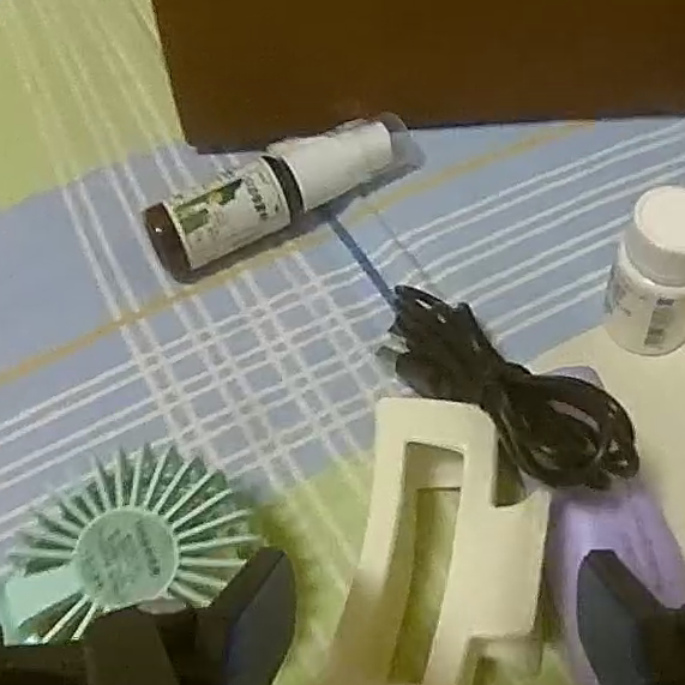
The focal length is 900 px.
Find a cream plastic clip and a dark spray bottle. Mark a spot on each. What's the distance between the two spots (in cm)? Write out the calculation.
Cream plastic clip: at (426, 599), depth ≈ 20.5 cm
Dark spray bottle: at (270, 191), depth ≈ 26.8 cm
Difference in the image plane ≈ 11.8 cm
Depth difference = 26.8 − 20.5 = 6.3 cm
Distance = √(difference in the image plane² + depth difference²) = √(11.8² + 6.3²) = 13.4 cm
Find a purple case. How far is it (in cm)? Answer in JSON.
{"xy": [613, 514], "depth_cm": 21.2}
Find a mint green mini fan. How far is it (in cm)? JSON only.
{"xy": [126, 551], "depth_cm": 18.8}
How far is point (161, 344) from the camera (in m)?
0.261
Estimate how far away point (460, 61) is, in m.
0.285
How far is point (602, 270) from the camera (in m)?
0.280
